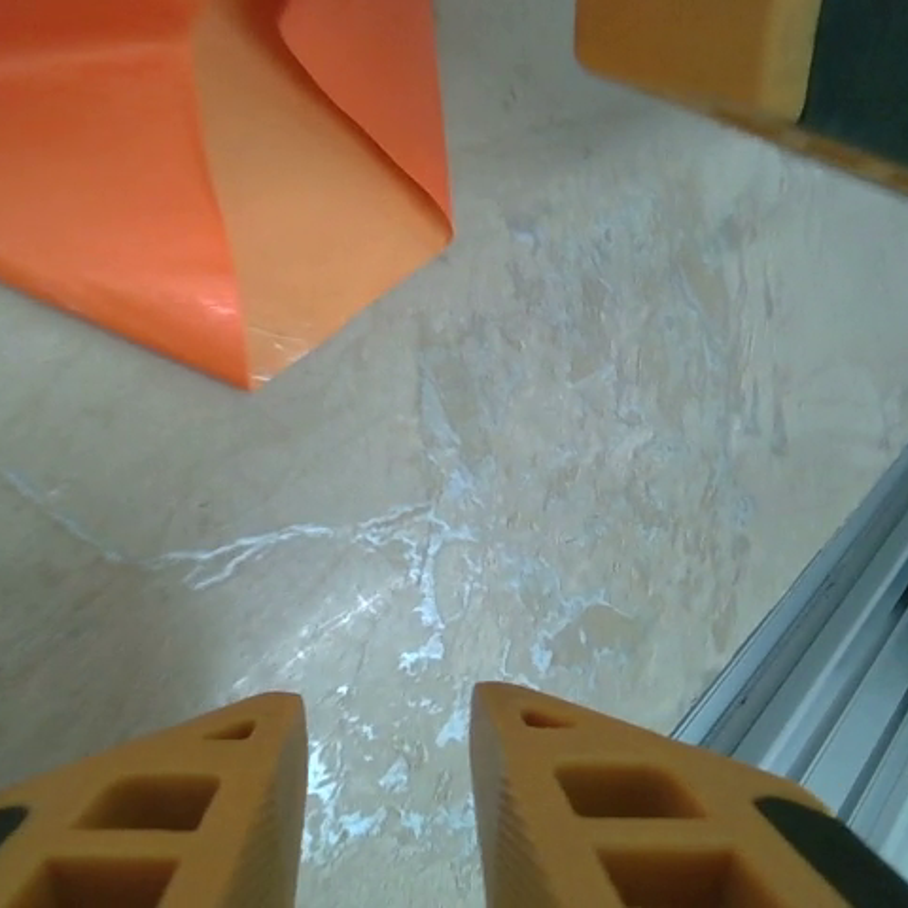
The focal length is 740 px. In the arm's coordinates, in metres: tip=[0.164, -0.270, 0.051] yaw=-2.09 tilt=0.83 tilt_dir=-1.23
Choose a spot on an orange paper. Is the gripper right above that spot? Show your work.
Orange paper: pixel (205, 178)
Spot straight below the gripper: (254, 678)
Gap right in the picture ≈ -0.017 m
Gap up in the picture ≈ 0.078 m
Picture right, in the arm's axes = (cos(yaw), sin(yaw)) = (cos(-2.09), sin(-2.09)) = (-0.496, -0.868)
Picture up, in the arm's axes = (-sin(yaw), cos(yaw)) = (0.868, -0.496)
Move = gap right × picture right + gap up × picture up = -0.017 × (-0.496, -0.868) + 0.078 × (0.868, -0.496) = (0.076, -0.024) m
Goal = tip + move = (0.164, -0.270) + (0.076, -0.024) = (0.240, -0.294) m
Length of the move = √(0.076² + (-0.024)²) = 0.080 m
Lined up (within 0.02 m)? 0.080 ≥ 0.02, so no
